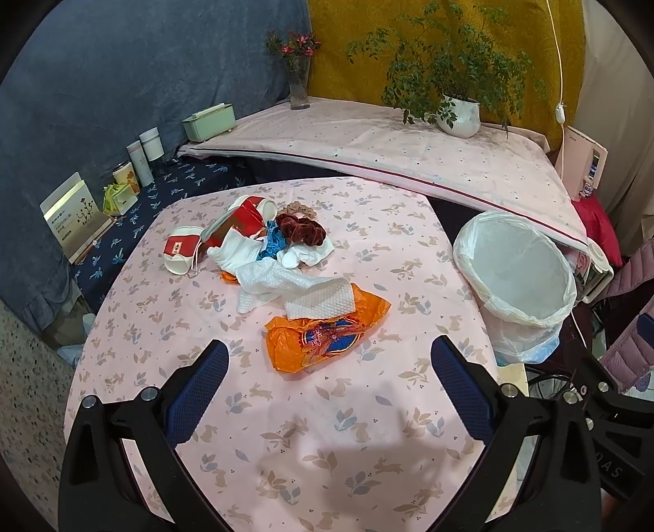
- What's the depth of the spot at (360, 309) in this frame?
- ~12.1 inches
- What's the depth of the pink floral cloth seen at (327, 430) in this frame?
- ~8.6 inches
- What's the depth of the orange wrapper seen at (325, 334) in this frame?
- ~11.5 inches
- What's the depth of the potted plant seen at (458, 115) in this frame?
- ~24.5 inches
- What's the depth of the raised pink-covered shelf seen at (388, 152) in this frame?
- ~22.7 inches
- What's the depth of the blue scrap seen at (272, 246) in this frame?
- ~14.4 inches
